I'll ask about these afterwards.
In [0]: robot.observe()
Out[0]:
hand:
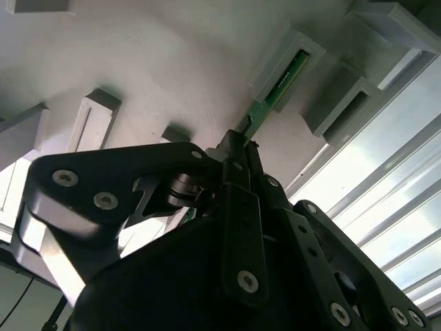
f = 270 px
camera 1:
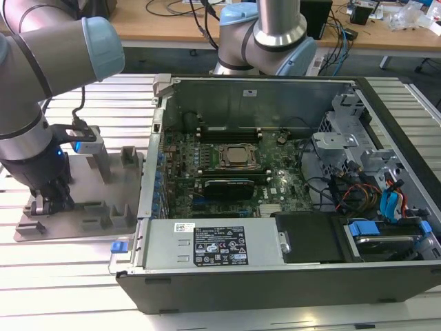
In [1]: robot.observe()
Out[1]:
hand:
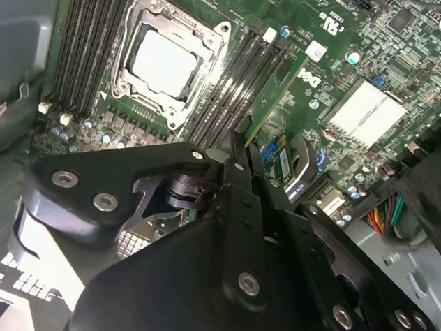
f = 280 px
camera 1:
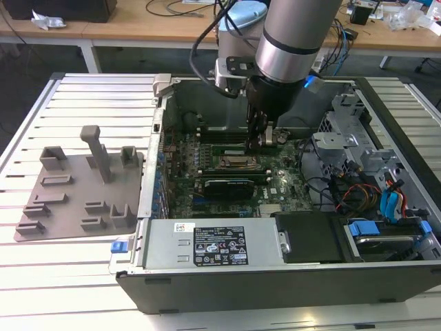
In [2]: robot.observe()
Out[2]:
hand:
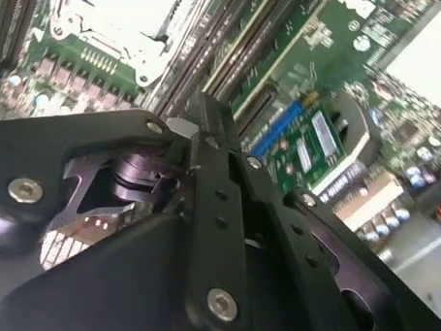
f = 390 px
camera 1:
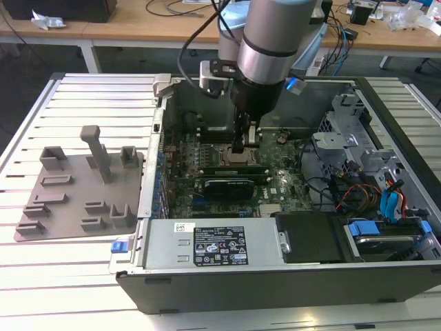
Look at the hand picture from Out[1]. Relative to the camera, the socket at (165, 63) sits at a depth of 8.5 inches.
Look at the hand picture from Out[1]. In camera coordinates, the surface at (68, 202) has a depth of 2.7 inches.
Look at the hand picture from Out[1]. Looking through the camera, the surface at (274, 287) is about 3.0 inches away.
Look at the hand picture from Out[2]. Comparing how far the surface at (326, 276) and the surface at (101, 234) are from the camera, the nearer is the surface at (326, 276).
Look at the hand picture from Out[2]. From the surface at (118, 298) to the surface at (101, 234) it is 8.7 inches.
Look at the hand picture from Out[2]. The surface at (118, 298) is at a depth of 2.6 inches.
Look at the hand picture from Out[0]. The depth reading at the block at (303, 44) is 4.7 inches.
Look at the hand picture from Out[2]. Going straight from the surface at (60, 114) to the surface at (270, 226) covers 7.3 inches.
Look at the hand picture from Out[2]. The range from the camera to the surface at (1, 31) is 8.1 inches.
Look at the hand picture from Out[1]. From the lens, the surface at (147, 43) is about 8.3 inches away.
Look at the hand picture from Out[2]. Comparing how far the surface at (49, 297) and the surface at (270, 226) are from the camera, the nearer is the surface at (49, 297).
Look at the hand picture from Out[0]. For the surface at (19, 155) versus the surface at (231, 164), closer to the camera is the surface at (231, 164).
